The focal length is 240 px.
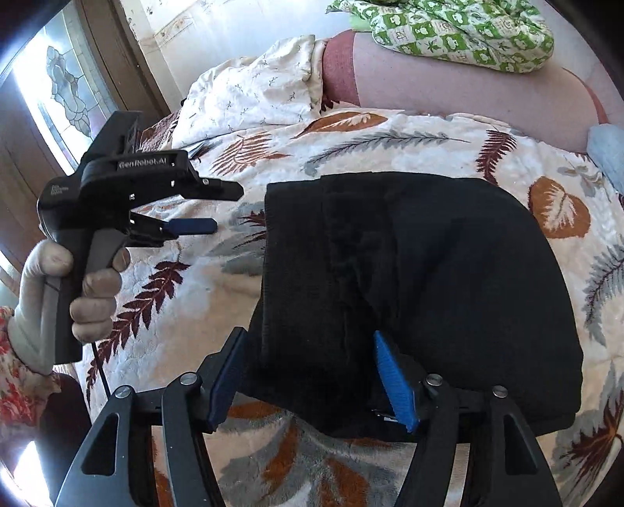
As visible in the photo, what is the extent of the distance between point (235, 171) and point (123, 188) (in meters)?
0.217

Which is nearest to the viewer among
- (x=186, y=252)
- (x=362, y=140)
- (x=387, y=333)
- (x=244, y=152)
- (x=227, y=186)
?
(x=387, y=333)

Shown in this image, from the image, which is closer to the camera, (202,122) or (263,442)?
(263,442)

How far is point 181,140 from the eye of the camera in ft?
1.584

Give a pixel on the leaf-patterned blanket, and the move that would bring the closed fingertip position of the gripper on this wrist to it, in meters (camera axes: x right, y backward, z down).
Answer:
(390, 140), offset (0.117, -0.169, -0.223)

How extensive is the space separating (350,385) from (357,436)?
35 mm

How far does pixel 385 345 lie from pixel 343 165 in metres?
0.245

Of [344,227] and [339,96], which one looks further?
[339,96]

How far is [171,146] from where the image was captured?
20.08 inches

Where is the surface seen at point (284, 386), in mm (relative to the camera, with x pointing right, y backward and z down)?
(-12, -115, 62)

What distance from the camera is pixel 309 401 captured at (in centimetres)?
11.0

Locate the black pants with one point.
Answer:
(410,272)

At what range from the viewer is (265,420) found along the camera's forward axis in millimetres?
126

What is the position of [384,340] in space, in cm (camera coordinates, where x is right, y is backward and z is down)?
(3.5, -10.3, 3.3)

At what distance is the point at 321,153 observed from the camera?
0.313 m

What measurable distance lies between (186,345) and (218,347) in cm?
3.2

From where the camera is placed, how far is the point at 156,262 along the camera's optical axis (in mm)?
238

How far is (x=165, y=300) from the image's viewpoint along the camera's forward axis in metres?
0.203

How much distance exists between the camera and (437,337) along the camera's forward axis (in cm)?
10.5

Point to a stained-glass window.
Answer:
(66, 89)
